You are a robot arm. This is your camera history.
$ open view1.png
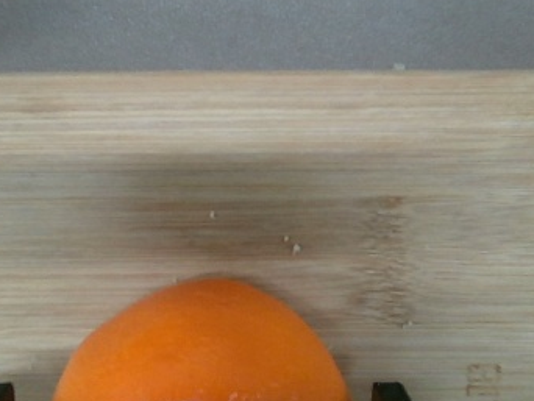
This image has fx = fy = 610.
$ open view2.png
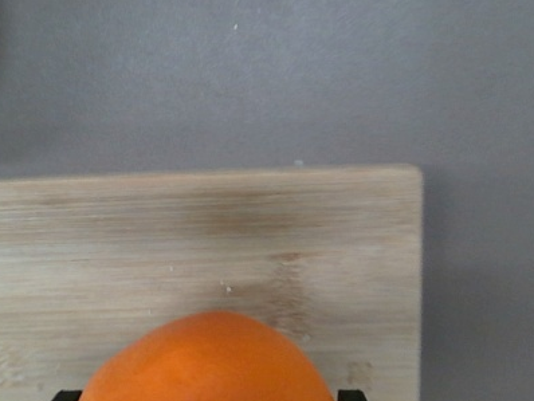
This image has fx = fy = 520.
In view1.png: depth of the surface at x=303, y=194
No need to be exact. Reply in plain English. Close to 172 mm.
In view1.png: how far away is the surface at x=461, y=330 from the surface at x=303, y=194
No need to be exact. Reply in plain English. I'd say 62 mm.
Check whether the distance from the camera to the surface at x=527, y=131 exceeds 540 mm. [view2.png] nope
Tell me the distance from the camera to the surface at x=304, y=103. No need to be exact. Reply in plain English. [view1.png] The depth is 169 mm.
